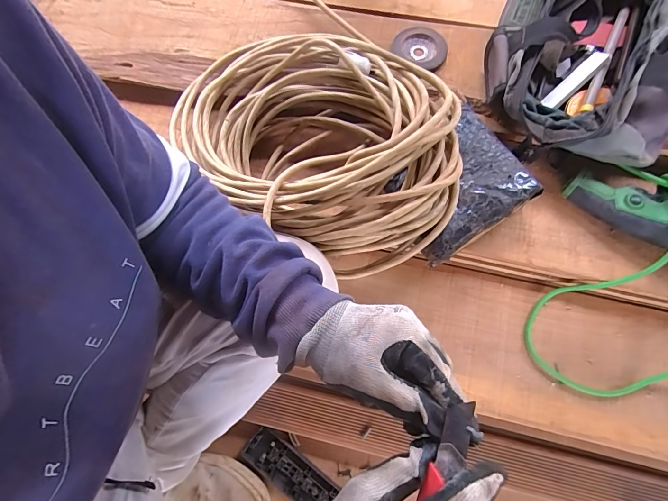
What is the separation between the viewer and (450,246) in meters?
0.443

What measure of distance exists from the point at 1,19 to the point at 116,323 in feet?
0.619

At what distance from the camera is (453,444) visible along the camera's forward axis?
244 millimetres

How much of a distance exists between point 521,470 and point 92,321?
24.11 inches

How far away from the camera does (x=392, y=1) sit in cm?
63.4

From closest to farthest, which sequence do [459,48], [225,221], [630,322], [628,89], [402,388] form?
1. [402,388]
2. [225,221]
3. [628,89]
4. [630,322]
5. [459,48]

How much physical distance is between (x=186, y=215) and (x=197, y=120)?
0.841 feet

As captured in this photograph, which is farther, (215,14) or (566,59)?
(215,14)

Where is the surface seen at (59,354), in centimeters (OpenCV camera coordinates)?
(-18.0, 6.8, 23.8)

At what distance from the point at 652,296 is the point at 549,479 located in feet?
1.022

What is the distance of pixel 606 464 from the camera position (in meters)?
0.543

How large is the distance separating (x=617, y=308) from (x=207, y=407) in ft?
1.872

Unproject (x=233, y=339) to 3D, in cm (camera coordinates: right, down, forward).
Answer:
(-10.7, 9.6, 38.7)

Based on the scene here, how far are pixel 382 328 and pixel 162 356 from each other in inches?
10.67

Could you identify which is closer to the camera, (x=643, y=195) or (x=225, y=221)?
(x=225, y=221)

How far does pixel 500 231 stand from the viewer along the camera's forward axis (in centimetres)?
51.0

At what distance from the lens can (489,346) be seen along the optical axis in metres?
0.502

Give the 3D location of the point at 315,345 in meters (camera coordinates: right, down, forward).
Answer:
(-0.014, 0.072, 0.271)

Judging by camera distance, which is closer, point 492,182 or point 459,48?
point 492,182

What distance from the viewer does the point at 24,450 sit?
0.219 metres

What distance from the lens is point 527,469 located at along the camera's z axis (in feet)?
1.779

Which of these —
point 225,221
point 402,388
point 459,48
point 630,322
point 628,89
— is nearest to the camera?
point 402,388

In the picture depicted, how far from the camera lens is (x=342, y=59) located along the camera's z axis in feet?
1.568
